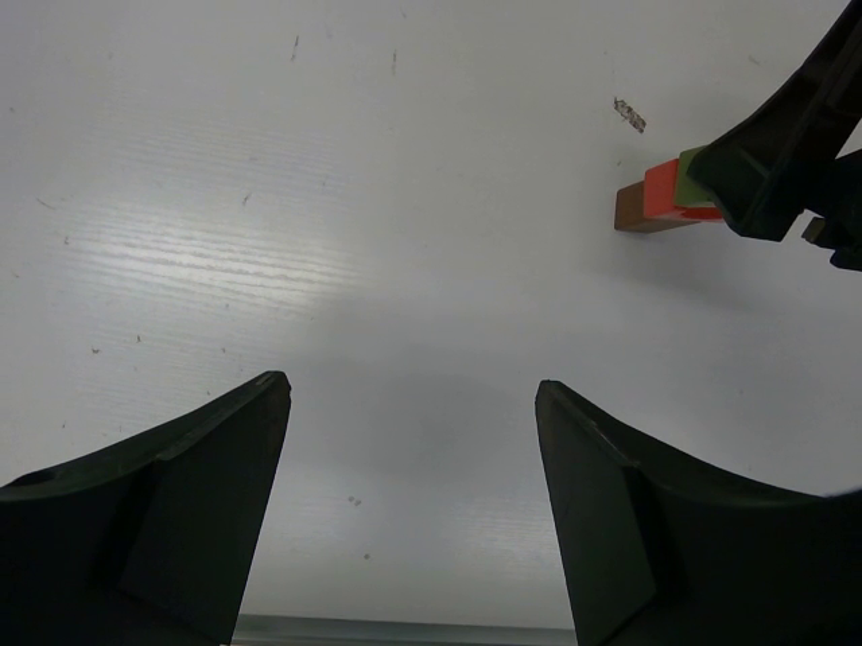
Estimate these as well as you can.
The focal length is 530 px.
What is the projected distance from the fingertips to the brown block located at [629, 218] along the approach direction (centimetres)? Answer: Around 20.9 centimetres
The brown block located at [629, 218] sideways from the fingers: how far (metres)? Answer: 0.142 metres right
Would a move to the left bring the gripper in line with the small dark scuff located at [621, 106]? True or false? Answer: False
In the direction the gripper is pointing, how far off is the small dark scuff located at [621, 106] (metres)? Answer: Around 0.288 metres
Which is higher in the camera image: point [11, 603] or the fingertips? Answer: The fingertips
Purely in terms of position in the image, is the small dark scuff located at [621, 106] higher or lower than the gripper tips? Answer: Higher
